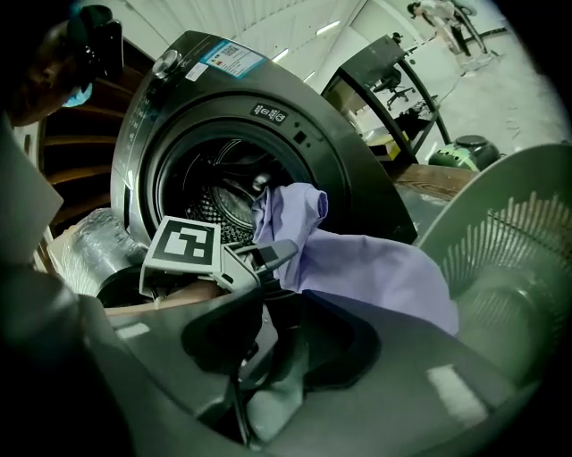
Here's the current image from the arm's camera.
| pixel x=168, y=146 depth value (centimetres) | 19 |
| pixel x=297, y=103 to pixel x=181, y=257 straight line (centimetres) | 25 |
| camera range to pixel x=297, y=103 (centimetres) | 17 |
| pixel x=380, y=184 distance to camera (centimetres) | 24 |
| pixel x=410, y=240 z distance from camera (centimetres) | 31 |
| distance camera to pixel x=181, y=257 (centimetres) | 9 |
| pixel x=221, y=216 rearward offset from pixel x=369, y=151 (centimetres) | 48 |
| spatial distance pixel x=168, y=146 to pixel x=380, y=184 (centimetres) | 43 |
